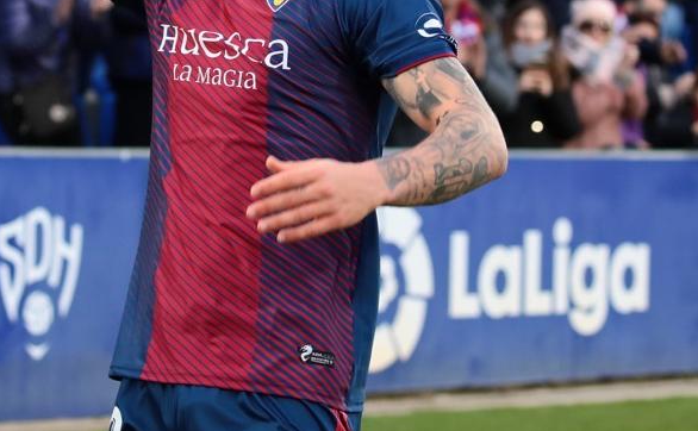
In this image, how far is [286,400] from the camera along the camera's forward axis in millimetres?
4539

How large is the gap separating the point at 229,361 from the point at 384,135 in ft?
2.05

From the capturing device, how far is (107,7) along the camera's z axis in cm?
1307

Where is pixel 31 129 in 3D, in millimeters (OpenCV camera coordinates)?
(-1772, -481, 12672)

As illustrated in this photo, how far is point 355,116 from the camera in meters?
4.59

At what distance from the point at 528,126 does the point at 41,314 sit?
12.9 ft

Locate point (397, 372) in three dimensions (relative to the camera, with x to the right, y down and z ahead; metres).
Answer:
(0.28, 0.92, 13.48)

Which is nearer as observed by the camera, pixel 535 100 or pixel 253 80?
pixel 253 80

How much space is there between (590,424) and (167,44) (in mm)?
8488

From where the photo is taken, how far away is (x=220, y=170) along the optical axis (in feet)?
15.0

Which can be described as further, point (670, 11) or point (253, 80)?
point (670, 11)

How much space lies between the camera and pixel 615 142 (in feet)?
49.3

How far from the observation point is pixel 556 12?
15.9m

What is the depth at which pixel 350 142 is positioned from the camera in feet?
15.0

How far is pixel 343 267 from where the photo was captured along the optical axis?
4609 mm

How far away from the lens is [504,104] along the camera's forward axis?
14122 millimetres

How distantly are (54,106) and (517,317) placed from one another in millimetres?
3264

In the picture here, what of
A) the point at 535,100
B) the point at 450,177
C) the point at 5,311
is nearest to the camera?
the point at 450,177

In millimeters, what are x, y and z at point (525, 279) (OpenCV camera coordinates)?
(1089, 391, 14152)

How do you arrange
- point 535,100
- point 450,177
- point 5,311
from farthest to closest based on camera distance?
1. point 535,100
2. point 5,311
3. point 450,177

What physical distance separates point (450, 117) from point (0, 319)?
7.66m

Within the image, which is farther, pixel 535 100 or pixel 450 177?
pixel 535 100

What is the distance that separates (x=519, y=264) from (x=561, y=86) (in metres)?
1.23
